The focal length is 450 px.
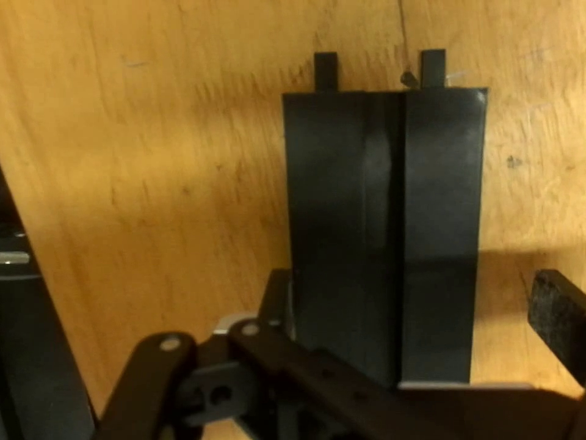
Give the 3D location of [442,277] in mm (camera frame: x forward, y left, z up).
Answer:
(150, -51, -20)

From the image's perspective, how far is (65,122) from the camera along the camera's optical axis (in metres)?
0.158

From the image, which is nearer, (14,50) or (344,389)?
(344,389)

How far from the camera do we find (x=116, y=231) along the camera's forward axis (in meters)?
0.167

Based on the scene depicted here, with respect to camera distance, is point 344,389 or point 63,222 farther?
point 63,222

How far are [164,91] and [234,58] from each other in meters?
0.026

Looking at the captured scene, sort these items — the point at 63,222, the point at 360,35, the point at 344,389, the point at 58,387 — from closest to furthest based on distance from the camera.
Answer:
the point at 344,389 < the point at 360,35 < the point at 63,222 < the point at 58,387

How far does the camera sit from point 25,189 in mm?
165

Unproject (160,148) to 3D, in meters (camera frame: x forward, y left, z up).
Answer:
(0.159, 0.045, 0.025)

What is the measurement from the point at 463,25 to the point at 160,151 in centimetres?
11.0

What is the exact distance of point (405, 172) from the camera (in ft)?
0.470

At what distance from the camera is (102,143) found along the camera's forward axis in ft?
0.523

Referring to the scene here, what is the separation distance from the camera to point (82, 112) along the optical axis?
0.157 metres

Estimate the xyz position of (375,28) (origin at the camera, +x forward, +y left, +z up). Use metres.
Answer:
(0.145, -0.027, 0.063)

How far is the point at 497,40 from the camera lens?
0.473 ft

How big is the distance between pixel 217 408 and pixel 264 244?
64 mm

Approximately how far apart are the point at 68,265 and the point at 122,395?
3.70 inches

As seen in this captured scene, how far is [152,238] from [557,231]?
0.490 ft

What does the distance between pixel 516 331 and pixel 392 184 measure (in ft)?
0.269

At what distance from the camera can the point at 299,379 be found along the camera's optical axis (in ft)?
0.290

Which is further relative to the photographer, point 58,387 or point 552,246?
point 58,387

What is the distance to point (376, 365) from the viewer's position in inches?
6.34

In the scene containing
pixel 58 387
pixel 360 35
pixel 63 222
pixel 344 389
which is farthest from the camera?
pixel 58 387
